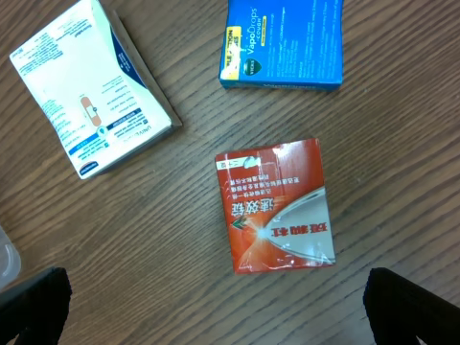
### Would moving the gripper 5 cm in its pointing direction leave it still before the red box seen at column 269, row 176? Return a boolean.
true

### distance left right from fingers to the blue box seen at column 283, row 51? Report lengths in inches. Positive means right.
2

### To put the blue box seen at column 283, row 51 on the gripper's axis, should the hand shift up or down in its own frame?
up

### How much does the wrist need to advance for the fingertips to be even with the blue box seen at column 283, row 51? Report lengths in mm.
147

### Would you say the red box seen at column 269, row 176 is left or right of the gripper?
right

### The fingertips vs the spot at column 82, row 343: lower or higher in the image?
higher

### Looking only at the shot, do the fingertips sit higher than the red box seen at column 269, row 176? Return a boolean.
false

